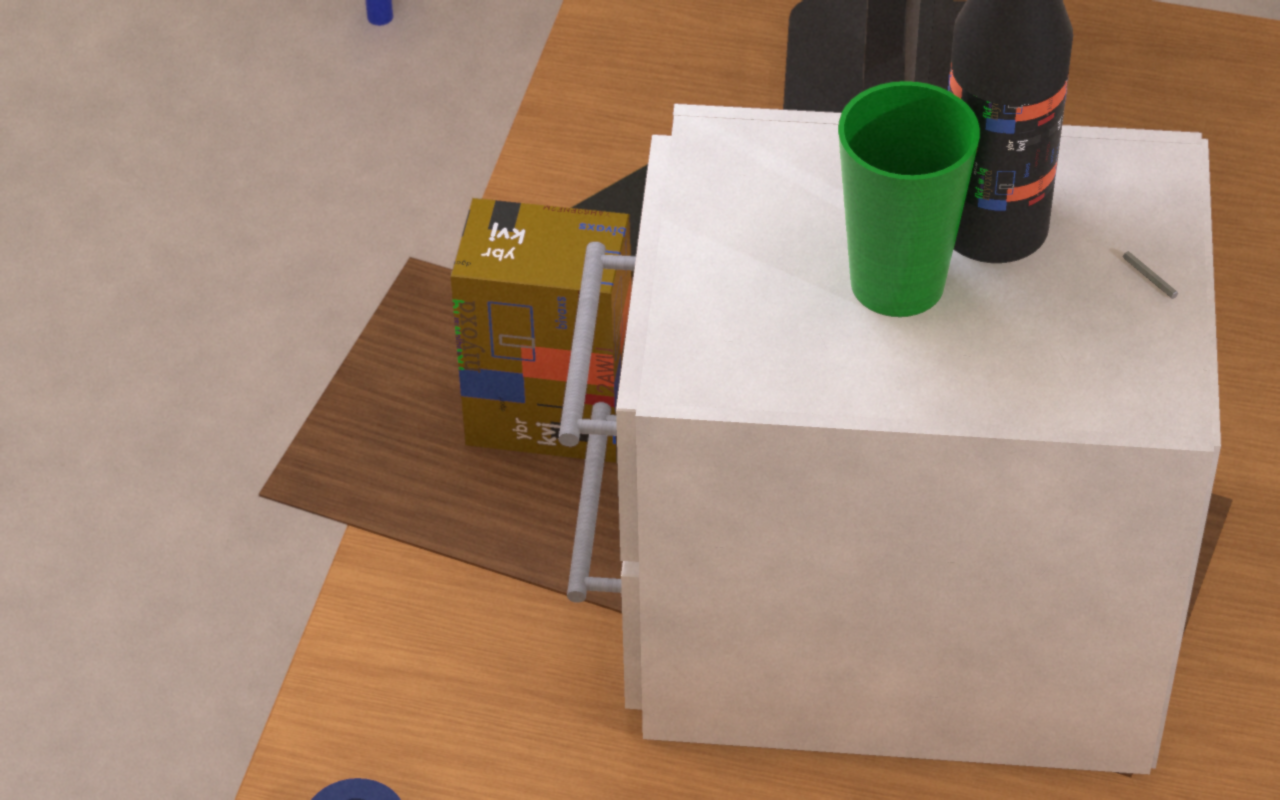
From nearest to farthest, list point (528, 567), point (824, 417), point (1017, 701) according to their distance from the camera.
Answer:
1. point (824, 417)
2. point (1017, 701)
3. point (528, 567)

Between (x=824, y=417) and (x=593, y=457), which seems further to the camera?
(x=593, y=457)

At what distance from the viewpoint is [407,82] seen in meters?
3.148

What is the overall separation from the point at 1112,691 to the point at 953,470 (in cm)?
20.7

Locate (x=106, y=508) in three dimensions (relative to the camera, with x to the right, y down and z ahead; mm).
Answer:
(-490, 100, 2776)

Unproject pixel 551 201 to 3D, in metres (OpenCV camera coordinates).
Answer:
(-0.060, -0.135, 2.053)

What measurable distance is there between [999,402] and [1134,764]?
0.970 ft

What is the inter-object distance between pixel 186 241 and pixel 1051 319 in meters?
1.571

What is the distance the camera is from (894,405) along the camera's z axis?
154.4cm

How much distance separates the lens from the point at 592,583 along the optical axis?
5.695 feet

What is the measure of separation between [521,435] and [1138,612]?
44.2cm

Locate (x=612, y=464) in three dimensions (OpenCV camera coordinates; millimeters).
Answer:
(-17, 40, 1895)

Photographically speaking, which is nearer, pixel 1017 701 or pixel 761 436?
pixel 761 436

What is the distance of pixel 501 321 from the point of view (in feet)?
5.946

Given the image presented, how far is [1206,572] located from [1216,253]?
27.1cm

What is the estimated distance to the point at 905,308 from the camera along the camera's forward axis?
5.180ft

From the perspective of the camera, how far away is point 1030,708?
1.699 meters

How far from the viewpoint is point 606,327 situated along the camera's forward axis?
1.801 meters

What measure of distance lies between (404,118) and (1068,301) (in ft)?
5.283

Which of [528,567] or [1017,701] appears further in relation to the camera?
[528,567]

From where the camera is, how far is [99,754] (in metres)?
2.597

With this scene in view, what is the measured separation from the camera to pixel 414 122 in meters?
3.109

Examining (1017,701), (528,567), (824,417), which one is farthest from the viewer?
(528,567)
